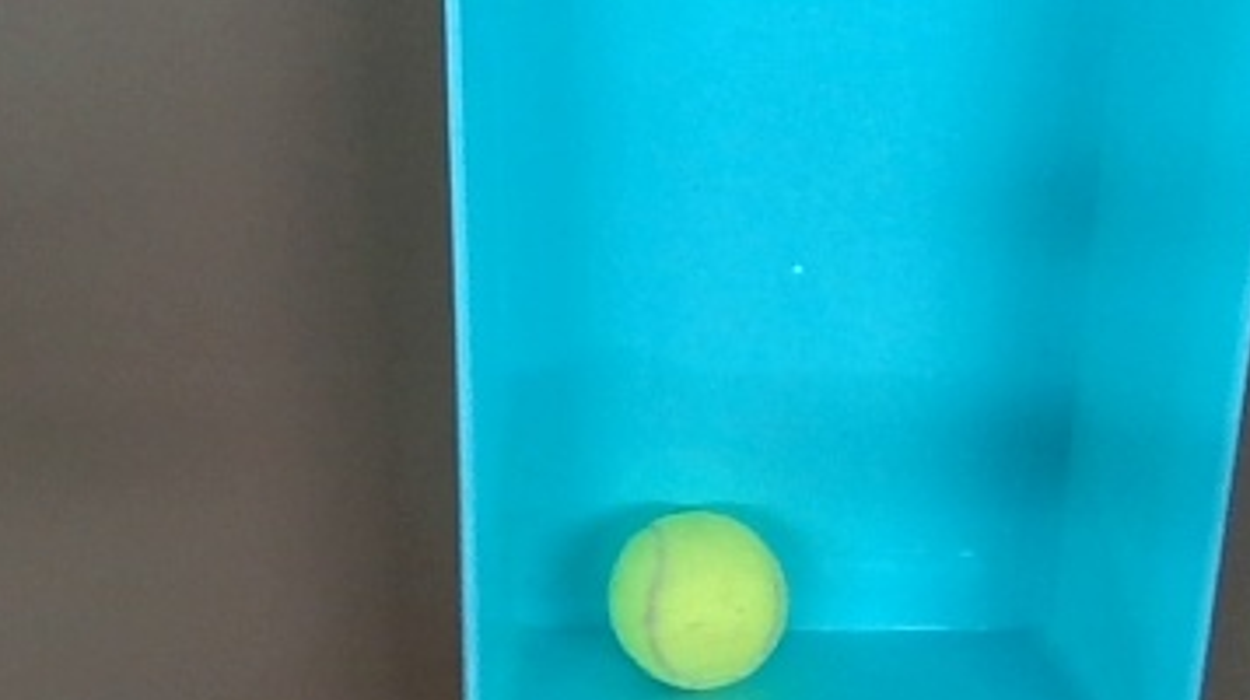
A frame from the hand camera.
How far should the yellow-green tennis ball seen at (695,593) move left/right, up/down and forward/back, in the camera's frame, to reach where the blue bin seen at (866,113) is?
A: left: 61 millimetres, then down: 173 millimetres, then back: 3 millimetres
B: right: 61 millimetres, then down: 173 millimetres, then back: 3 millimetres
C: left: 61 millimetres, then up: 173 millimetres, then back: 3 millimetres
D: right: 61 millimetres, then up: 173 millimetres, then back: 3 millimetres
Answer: D: right: 61 millimetres, then up: 173 millimetres, then back: 3 millimetres
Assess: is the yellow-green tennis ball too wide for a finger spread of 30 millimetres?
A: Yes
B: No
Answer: A: Yes
